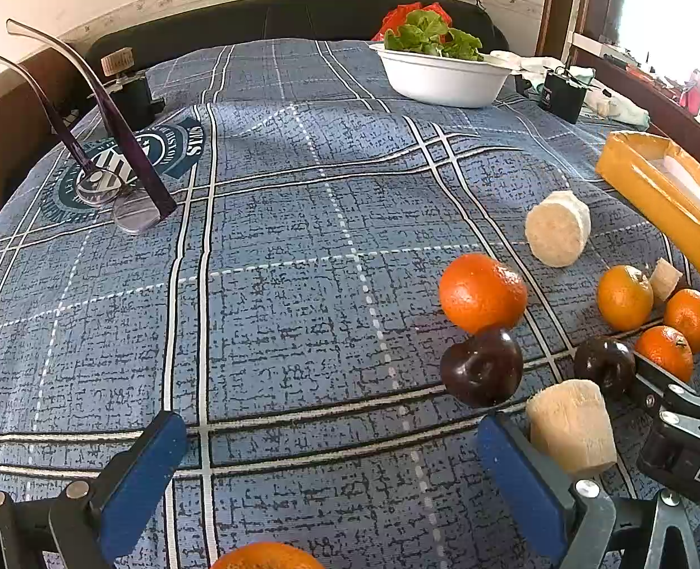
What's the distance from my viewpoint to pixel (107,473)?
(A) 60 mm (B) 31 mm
(A)

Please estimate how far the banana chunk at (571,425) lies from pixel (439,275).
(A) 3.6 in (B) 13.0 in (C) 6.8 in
(A)

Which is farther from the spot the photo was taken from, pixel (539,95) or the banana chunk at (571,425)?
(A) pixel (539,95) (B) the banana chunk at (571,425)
(A)

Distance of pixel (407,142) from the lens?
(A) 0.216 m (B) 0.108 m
(A)

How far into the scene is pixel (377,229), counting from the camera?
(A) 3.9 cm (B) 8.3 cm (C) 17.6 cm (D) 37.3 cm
(C)

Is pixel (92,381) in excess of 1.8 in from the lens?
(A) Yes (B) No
(A)

